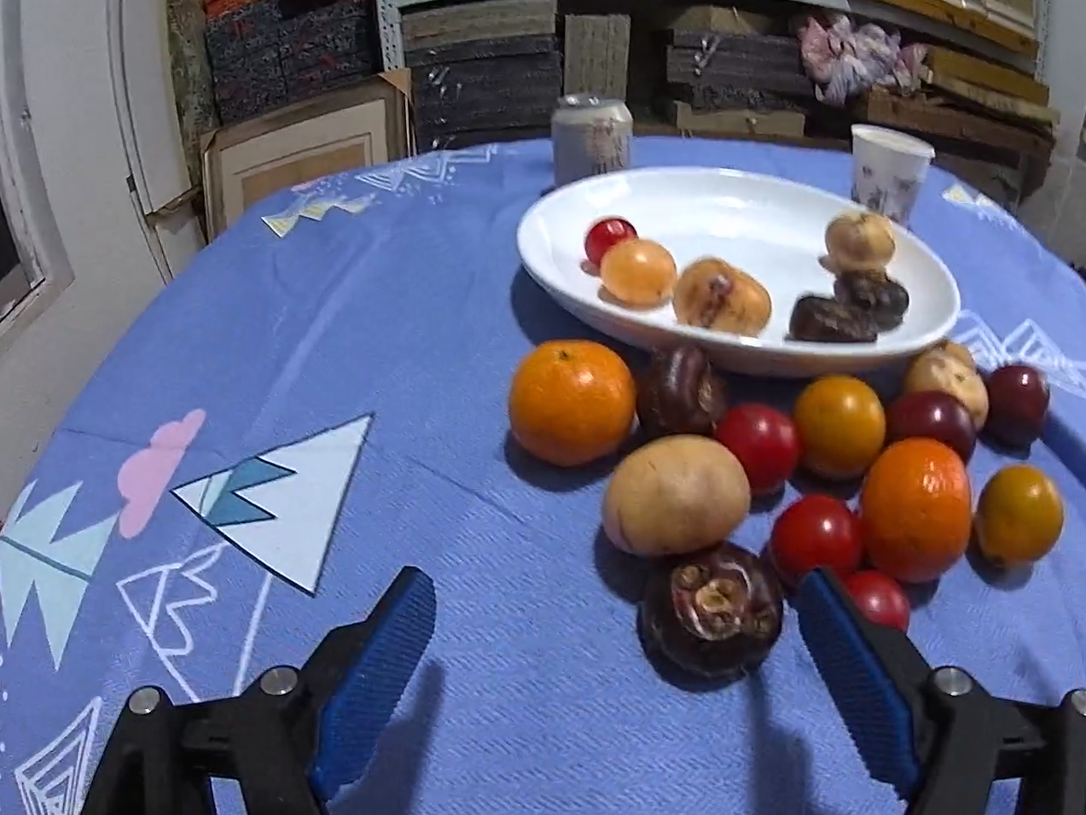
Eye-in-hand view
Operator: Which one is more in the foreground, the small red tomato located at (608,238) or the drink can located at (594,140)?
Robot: small red tomato
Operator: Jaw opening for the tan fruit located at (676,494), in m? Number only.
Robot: 0.043
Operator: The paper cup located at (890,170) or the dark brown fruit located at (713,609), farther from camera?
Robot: paper cup
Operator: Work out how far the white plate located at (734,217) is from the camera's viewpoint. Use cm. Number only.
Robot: 35.5
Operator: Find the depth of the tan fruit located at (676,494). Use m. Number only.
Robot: 0.140
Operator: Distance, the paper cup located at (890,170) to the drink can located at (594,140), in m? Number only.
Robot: 0.234
